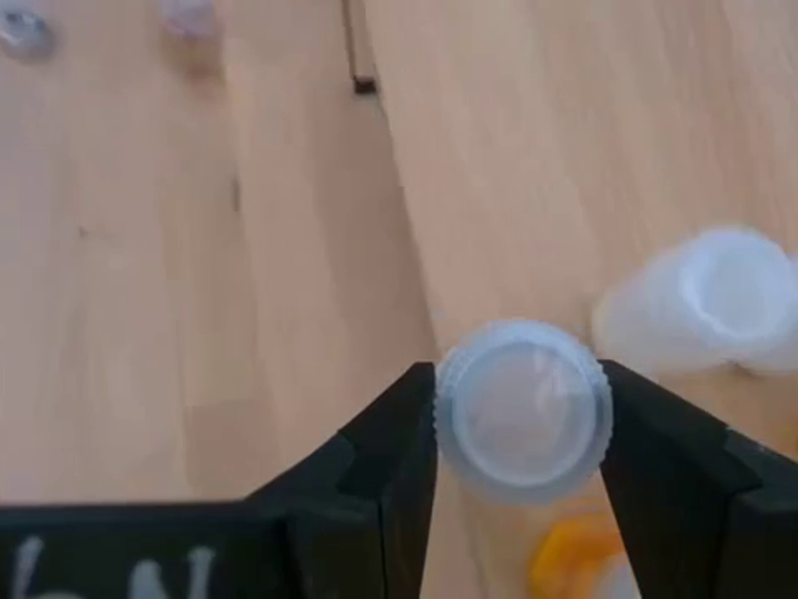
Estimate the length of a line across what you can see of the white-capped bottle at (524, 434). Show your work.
Real span ~ 3.1 cm
Edges: (524, 320), (524, 501)
Apparent span = 501 - 320 = 181 px
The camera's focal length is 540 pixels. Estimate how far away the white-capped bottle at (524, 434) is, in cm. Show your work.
Distance from the camera = focal length * real span / apparent span = 540 * 3.1 / 181 = 9.2 cm
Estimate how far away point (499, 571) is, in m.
0.161
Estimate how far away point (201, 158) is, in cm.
33.1
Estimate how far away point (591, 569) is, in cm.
15.9
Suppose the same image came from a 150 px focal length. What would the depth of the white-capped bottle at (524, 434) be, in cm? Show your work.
Distance from the camera = focal length * real span / apparent span = 150 * 3.1 / 181 = 2.6 cm
